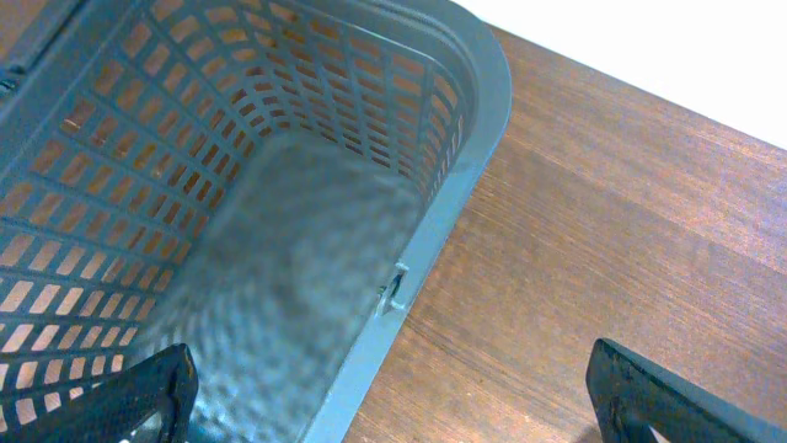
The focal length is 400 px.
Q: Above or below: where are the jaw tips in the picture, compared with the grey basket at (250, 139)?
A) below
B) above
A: A
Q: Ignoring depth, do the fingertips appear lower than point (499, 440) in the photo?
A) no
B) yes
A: A
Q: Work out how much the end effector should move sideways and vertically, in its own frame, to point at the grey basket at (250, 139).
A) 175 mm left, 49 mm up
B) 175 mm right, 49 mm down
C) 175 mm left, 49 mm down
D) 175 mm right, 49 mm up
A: C
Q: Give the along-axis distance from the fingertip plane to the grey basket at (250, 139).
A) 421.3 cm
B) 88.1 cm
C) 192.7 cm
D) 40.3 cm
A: D
